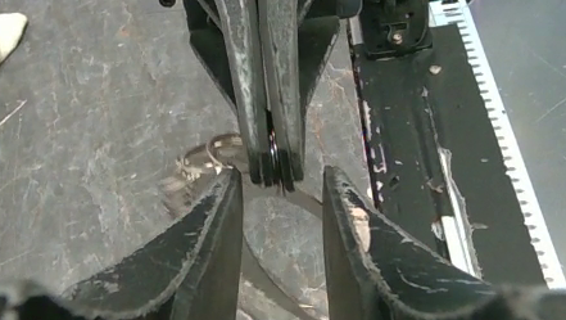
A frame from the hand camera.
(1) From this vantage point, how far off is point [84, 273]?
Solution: Point [84, 273] sits about 0.494 metres away.
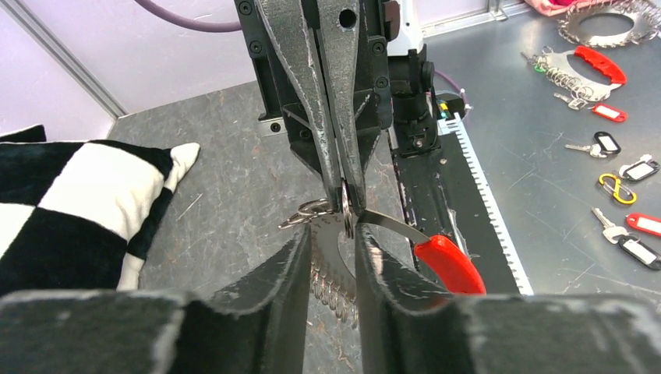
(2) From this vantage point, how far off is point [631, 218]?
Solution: Point [631, 218] sits about 0.422 metres away.
